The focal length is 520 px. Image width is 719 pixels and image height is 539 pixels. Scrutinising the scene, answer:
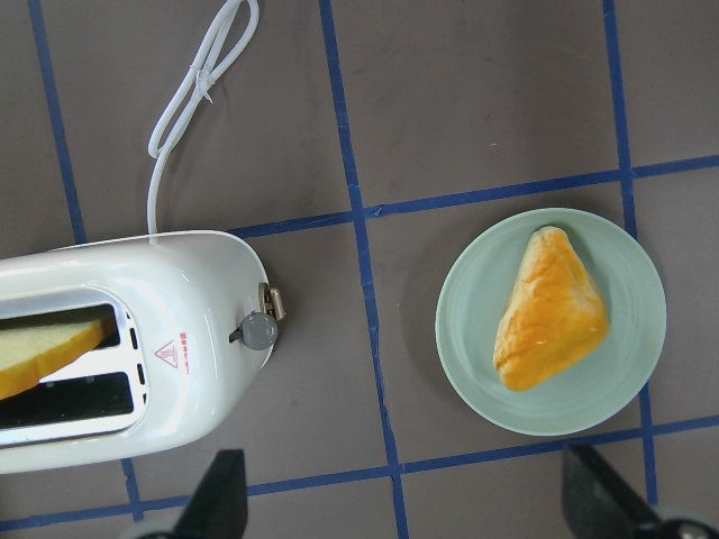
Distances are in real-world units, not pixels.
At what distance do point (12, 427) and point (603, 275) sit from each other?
46.1cm

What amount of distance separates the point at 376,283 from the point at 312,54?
205mm

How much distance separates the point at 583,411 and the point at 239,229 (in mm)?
348

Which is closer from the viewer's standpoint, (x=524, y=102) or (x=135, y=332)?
(x=135, y=332)

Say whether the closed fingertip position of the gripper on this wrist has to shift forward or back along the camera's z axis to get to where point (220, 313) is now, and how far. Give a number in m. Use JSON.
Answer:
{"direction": "forward", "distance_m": 0.159}

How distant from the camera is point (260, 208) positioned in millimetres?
456

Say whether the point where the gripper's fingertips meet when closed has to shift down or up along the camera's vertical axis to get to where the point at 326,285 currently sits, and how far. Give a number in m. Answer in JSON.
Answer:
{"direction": "up", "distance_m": 0.043}

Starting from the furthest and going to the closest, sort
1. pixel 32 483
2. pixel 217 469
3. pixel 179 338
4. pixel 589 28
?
pixel 32 483, pixel 589 28, pixel 179 338, pixel 217 469

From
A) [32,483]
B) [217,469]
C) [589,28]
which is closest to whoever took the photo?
[217,469]

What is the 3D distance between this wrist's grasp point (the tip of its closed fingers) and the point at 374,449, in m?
0.342

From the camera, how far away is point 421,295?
0.467 m

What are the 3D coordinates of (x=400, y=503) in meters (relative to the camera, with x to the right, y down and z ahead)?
(0.032, 0.224, 0.490)

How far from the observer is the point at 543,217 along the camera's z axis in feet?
1.459

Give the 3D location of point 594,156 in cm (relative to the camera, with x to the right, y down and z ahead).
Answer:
(20.0, -9.6, 45.4)

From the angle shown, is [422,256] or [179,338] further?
[422,256]

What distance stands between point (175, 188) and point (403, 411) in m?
0.286

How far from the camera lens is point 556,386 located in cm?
47.0

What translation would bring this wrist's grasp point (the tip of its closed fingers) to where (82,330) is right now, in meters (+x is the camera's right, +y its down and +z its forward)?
(-0.176, -0.022, 0.143)

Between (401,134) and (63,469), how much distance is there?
1.442 feet

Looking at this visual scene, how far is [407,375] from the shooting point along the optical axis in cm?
47.5

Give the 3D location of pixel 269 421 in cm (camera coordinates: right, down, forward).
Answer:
(-8.9, 14.3, 47.9)

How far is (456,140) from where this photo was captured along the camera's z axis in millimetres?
451

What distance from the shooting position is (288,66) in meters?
0.443

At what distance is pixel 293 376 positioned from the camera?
1.555 ft

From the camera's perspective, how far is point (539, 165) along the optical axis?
45.4 centimetres

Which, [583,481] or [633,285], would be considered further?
[633,285]

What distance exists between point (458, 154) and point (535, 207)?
0.082 meters
